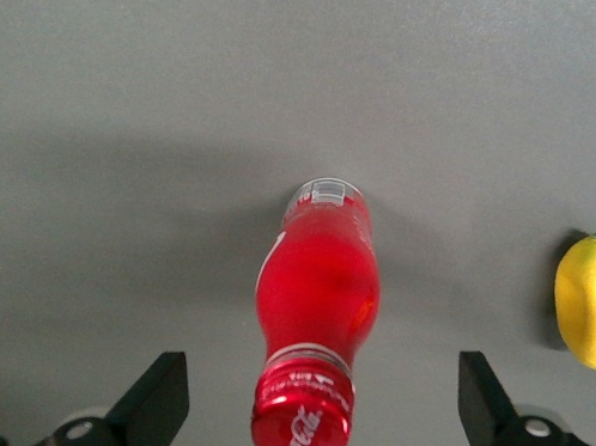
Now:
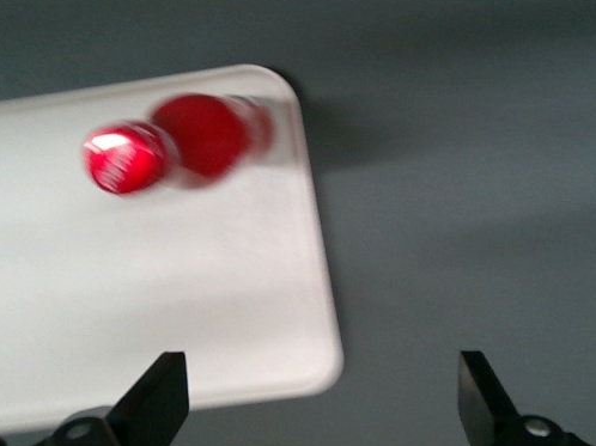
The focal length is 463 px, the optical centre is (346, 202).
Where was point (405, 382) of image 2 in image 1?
[16, 161]
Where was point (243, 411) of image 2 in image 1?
out of view
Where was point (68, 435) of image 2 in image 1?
on the gripper
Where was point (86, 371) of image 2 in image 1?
out of view
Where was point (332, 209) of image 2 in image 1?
out of view
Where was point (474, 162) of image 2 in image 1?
out of view
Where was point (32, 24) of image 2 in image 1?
out of view
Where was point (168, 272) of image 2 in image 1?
out of view
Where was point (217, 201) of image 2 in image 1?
out of view
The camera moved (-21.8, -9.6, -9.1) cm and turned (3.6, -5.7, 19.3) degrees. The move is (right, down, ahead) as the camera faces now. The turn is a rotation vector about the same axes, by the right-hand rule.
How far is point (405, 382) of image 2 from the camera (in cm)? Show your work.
Same point in image 1: (16, 161)
Lens distortion: small
Corrected for the turn = (16, 161) rotated by (-3.6, 5.7, -19.3) degrees = (89, 289)
Shift in x = 89 − 405 = -316 px
Pixels from centre = 89 − 346 = -257 px
Depth = (focal length × move right − pixels from centre × move ahead) ÷ shift = (463 × (-21.8) − (-257) × (-9.1)) ÷ (-316) = (-10093.4 − 2338.7) ÷ (-316) = -12432.1 ÷ (-316) = 39.3 cm
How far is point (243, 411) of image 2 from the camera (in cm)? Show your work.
Same point in image 1: out of view, so can't triangulate
Estimated depth ≈ 39.6 cm
